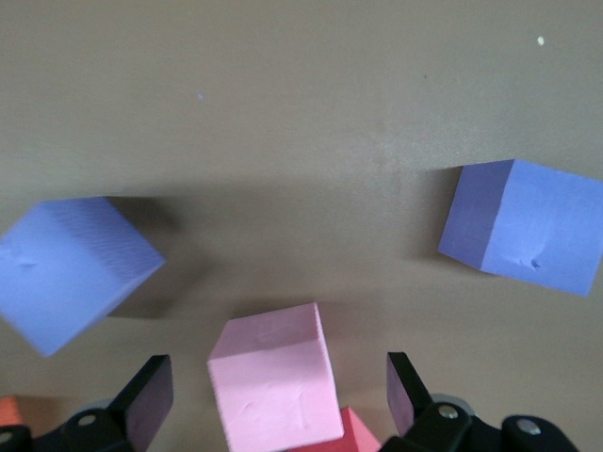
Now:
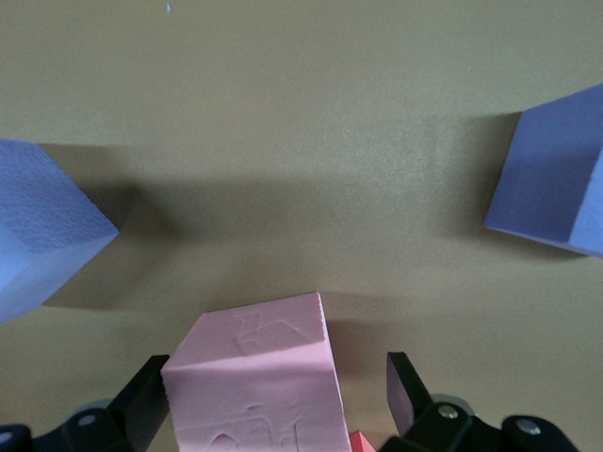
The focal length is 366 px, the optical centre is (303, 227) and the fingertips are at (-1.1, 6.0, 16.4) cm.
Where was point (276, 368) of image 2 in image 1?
[286, 358]
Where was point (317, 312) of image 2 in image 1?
[315, 318]
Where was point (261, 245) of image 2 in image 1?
[271, 267]
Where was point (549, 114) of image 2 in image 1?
[477, 173]
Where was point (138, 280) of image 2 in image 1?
[180, 295]
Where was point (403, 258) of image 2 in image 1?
[378, 275]
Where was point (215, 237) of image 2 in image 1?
[236, 261]
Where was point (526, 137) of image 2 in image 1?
[464, 187]
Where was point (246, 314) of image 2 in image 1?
[262, 320]
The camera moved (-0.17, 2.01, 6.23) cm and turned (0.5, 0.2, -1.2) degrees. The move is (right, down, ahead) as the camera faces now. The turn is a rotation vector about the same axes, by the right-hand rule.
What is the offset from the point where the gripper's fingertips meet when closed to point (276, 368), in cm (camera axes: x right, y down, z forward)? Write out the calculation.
In image 1: (286, 358)
Lens distortion: small
Without the rotation = (286, 358) rotated by (-0.5, -0.2, 1.2) degrees = (282, 361)
Shift in y = 361 - 368 = -7 px, too small to triangulate
Depth: about 12.9 cm
Right of the camera = (x - centre x) * depth / focal length = (276 - 303) * 12.9 / 366 = -1.0 cm
Down from the camera = (y - centre y) * depth / focal length = (368 - 227) * 12.9 / 366 = 5.0 cm
Offset = (right, down, depth) - fingertips = (-1.0, 5.0, 12.9) - (-1.1, 6.0, 16.4) = (0.1, -1.0, -3.5) cm
If I closed now, would that point be between the fingertips? maybe
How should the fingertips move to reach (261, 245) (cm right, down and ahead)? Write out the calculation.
In image 1: (271, 267)
Lens distortion: small
Without the rotation = (271, 267) rotated by (-0.5, -0.2, 1.2) degrees = (269, 270)
Shift in y = 270 - 245 = 25 px
Pixels from centre = 270 - 227 = 43 px
Depth = (focal length * move down - pixels from centre * move ahead) / shift = (366 * 2.01 - 43 * 6.23) / 25 = (735.66 - 267.89) / 25 = 467.77 / 25 = 18.7 cm
Right of the camera = (x - centre x) * depth / focal length = (261 - 303) * 18.7 / 366 = -2.1 cm
Down from the camera = (y - centre y) * depth / focal length = (245 - 227) * 18.7 / 366 = 0.9 cm
Offset = (right, down, depth) - fingertips = (-2.1, 0.9, 18.7) - (-1.1, 6.0, 16.4) = (-1.0, -5.1, 2.3) cm
If I closed now, would that point be between the fingertips? no
